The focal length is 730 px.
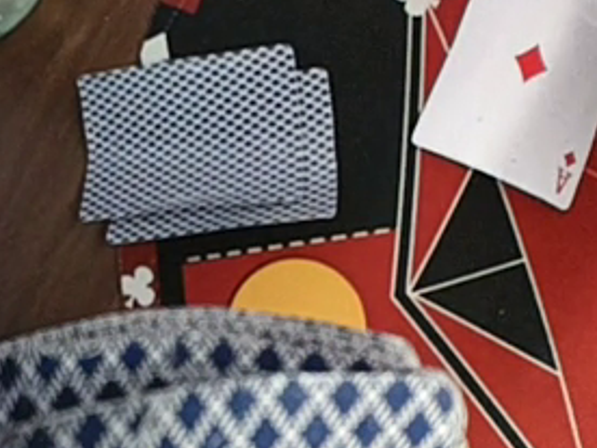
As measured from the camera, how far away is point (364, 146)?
0.849ft

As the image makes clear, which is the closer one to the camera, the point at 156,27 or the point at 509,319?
the point at 509,319

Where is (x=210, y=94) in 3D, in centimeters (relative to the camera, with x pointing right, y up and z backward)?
(-3.2, 4.8, -26.3)

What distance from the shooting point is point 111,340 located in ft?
0.201

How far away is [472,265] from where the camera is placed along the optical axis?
0.806 feet

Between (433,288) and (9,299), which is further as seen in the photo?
(9,299)

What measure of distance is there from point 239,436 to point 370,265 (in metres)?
0.198

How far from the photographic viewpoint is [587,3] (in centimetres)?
24.9

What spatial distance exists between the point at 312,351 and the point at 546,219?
198 mm

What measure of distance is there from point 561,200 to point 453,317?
0.055 m

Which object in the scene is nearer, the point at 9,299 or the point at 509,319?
the point at 509,319

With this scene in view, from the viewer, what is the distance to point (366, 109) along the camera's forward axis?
0.857 ft

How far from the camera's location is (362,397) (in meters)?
0.060

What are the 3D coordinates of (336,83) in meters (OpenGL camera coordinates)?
(0.014, 0.051, -0.265)

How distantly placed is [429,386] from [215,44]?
0.235 metres

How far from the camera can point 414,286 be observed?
24.8 centimetres

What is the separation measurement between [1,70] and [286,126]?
0.441 feet

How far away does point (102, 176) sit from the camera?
0.885 feet

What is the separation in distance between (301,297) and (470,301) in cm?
5.8

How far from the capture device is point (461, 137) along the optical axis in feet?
0.818

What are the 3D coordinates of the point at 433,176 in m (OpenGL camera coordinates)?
(0.048, 0.017, -0.253)
